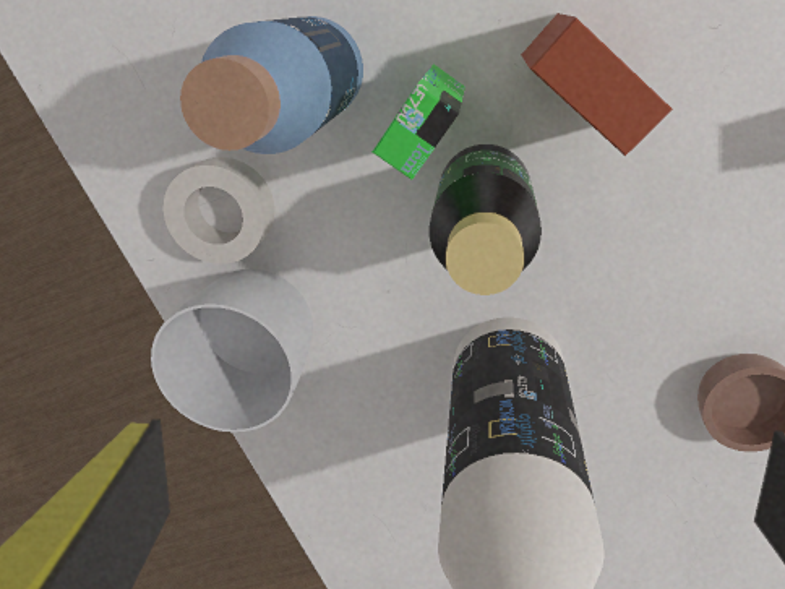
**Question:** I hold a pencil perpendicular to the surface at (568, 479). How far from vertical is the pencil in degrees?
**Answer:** 90

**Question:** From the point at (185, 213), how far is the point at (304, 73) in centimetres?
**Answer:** 14

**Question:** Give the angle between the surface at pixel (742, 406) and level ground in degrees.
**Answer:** 0

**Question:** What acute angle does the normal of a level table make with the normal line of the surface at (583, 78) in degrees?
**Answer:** 0

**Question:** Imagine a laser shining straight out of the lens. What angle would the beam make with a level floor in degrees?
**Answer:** 64

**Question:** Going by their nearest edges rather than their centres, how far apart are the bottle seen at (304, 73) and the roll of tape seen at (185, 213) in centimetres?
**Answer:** 4

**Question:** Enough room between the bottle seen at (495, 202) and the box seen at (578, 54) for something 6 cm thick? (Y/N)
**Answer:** N.

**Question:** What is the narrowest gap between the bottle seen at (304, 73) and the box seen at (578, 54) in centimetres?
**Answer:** 8

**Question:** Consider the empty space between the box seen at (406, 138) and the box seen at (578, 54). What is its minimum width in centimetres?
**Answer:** 3

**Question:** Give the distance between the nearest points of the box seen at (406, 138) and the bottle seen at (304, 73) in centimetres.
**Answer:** 2

